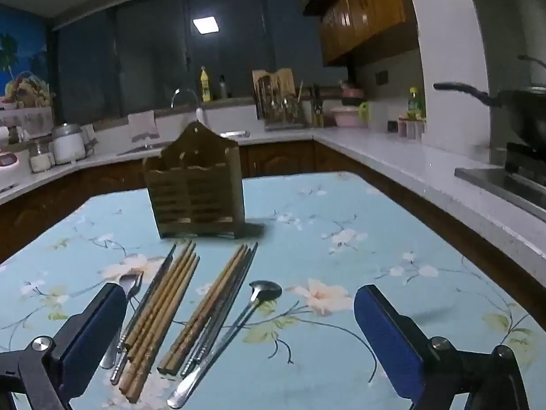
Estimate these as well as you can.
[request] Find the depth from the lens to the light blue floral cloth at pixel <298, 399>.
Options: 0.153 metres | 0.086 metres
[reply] 0.153 metres
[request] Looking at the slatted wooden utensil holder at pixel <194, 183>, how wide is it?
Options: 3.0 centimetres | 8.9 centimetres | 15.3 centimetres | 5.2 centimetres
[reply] 15.3 centimetres
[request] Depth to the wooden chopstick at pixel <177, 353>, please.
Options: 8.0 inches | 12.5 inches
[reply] 8.0 inches
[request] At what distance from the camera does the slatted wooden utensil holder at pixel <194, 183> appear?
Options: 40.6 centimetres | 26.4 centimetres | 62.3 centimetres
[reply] 40.6 centimetres
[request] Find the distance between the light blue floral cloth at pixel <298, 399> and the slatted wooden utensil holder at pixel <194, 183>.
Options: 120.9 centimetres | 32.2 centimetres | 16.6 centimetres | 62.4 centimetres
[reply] 32.2 centimetres
